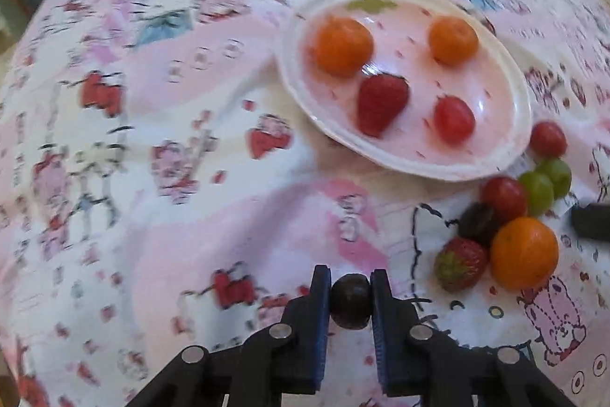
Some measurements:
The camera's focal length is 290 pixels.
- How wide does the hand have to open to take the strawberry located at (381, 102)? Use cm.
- Approximately 3 cm.
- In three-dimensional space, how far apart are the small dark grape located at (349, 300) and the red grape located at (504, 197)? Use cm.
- Approximately 12 cm.
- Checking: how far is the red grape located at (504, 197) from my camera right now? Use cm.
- Approximately 16 cm.
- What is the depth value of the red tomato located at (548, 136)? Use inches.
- Approximately 7 in.
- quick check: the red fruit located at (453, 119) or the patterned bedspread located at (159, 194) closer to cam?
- The patterned bedspread.
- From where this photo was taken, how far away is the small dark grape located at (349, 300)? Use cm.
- Approximately 10 cm.
